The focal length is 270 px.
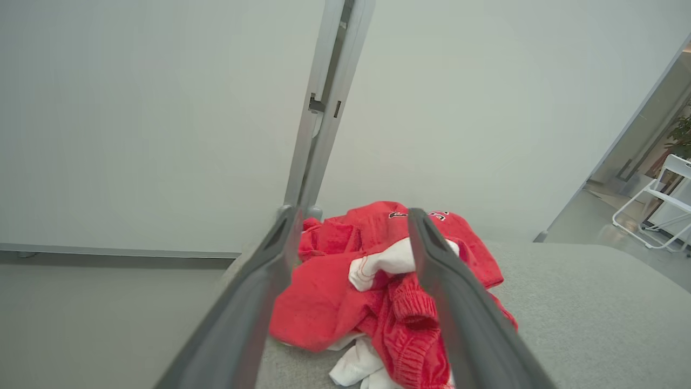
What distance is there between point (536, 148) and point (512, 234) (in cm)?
34.2

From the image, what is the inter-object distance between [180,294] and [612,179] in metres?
4.473

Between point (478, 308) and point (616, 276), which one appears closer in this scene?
point (478, 308)

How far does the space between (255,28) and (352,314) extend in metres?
0.495

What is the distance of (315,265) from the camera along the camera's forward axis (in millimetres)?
253

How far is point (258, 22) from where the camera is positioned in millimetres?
446

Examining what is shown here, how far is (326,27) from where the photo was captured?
0.476 m

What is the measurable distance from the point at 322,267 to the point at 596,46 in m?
0.892

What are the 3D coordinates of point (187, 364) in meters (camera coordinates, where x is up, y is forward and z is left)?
(-0.031, 0.053, 0.033)

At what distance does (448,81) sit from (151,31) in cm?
57.3

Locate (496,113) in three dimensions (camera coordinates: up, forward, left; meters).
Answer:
(0.257, 0.663, -0.385)

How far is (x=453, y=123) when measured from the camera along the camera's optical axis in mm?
648

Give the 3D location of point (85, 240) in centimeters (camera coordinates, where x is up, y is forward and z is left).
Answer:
(-5.9, 56.9, 58.3)

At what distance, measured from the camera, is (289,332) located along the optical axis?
8.91 inches

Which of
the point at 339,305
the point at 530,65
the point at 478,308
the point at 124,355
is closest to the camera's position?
the point at 478,308

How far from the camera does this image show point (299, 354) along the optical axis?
23.5 cm

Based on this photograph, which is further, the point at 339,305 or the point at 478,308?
the point at 339,305

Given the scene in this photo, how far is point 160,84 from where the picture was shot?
458mm

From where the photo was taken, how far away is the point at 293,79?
51.0 cm

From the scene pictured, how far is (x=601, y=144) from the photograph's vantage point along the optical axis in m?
0.824

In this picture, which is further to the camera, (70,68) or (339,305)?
(70,68)

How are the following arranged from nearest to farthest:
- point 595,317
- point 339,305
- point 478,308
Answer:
point 478,308 < point 339,305 < point 595,317

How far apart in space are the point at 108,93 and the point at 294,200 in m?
0.396
